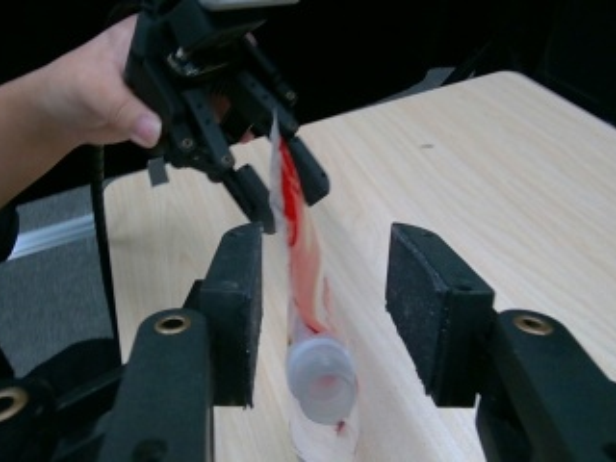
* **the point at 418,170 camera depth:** 47.7cm.
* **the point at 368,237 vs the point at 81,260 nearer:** The point at 368,237.
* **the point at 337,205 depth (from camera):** 44.5cm.
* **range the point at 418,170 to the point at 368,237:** 11.9cm.
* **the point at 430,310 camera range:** 8.0cm.
